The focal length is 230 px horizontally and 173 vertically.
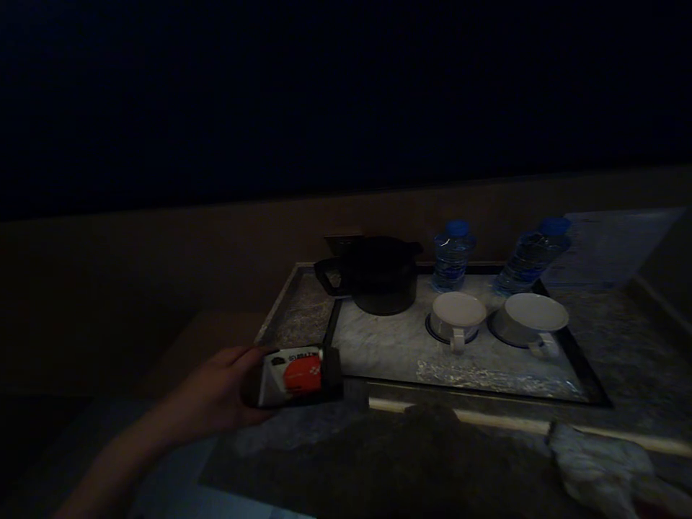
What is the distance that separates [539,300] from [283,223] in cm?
92.8

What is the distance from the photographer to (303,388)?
0.982 ft

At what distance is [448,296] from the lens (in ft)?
1.259

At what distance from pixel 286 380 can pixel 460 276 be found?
0.362m

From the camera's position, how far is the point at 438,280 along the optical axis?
18.31 inches

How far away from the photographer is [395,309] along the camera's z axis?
1.531ft

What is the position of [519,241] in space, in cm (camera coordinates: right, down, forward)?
(27.6, -3.8, 35.9)

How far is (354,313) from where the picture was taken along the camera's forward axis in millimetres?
506

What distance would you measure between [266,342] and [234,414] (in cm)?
28.3

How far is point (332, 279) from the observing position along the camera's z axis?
1.619 ft

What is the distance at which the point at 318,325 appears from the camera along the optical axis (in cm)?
51.0

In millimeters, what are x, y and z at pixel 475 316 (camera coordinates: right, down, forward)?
(202, 118, 354)

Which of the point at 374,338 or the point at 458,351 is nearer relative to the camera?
the point at 458,351

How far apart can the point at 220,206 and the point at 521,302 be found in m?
1.272

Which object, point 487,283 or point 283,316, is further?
point 283,316

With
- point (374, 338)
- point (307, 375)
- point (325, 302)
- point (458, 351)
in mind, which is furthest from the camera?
point (325, 302)

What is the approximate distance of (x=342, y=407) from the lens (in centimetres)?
37.5

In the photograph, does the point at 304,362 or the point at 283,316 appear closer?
the point at 304,362

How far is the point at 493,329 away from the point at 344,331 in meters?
0.285

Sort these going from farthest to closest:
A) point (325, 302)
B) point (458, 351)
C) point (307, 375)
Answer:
point (325, 302), point (458, 351), point (307, 375)

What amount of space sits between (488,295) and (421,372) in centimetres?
24.1

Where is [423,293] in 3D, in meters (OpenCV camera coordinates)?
(0.172, 0.101, 0.507)

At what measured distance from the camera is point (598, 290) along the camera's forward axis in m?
0.439
